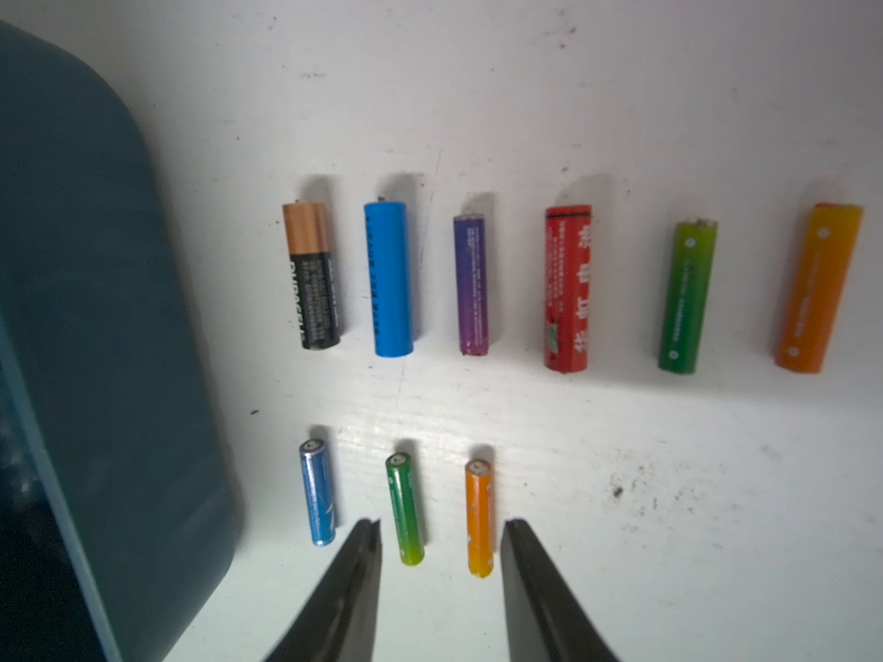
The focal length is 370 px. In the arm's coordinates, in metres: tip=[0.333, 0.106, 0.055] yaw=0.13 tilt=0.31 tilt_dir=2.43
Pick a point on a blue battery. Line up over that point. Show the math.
Blue battery: at (385, 214)
Spot straight below the gripper: (461, 439)
Offset right in the picture ≈ -0.024 m
Offset up in the picture ≈ 0.077 m
Picture right, in the arm's axes = (cos(yaw), sin(yaw)) = (cos(0.13), sin(0.13)) = (0.992, 0.130)
Picture up, in the arm's axes = (-sin(yaw), cos(yaw)) = (-0.130, 0.992)
Move = offset right · picture right + offset up · picture up = -0.024 · (0.992, 0.130) + 0.077 · (-0.130, 0.992) = (-0.034, 0.073) m
Goal = tip + move = (0.333, 0.106) + (-0.034, 0.073) = (0.299, 0.179) m
Distance to move = √((-0.034)² + 0.073²) = 0.081 m
Lined up already (within 0.02 m)? 0.081 ≥ 0.02, so no
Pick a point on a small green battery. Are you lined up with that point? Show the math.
Small green battery: at (694, 233)
Spot straight below the gripper: (461, 439)
Offset right in the picture ≈ 0.065 m
Offset up in the picture ≈ 0.072 m
Picture right, in the arm's axes = (cos(yaw), sin(yaw)) = (cos(0.13), sin(0.13)) = (0.992, 0.130)
Picture up, in the arm's axes = (-sin(yaw), cos(yaw)) = (-0.130, 0.992)
Move = offset right · picture right + offset up · picture up = 0.065 · (0.992, 0.130) + 0.072 · (-0.130, 0.992) = (0.055, 0.080) m
Goal = tip + move = (0.333, 0.106) + (0.055, 0.080) = (0.388, 0.186) m
Distance to move = √(0.055² + 0.080²) = 0.097 m
Lined up (within 0.02 m)? 0.097 ≥ 0.02, so no
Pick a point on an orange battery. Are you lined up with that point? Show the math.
Orange battery: at (834, 222)
Spot straight below the gripper: (461, 439)
Offset right in the picture ≈ 0.098 m
Offset up in the picture ≈ 0.076 m
Picture right, in the arm's axes = (cos(yaw), sin(yaw)) = (cos(0.13), sin(0.13)) = (0.992, 0.130)
Picture up, in the arm's axes = (-sin(yaw), cos(yaw)) = (-0.130, 0.992)
Move = offset right · picture right + offset up · picture up = 0.098 · (0.992, 0.130) + 0.076 · (-0.130, 0.992) = (0.087, 0.088) m
Goal = tip + move = (0.333, 0.106) + (0.087, 0.088) = (0.420, 0.194) m
Distance to move = √(0.087² + 0.088²) = 0.124 m
Lined up (within 0.02 m)? 0.124 ≥ 0.02, so no
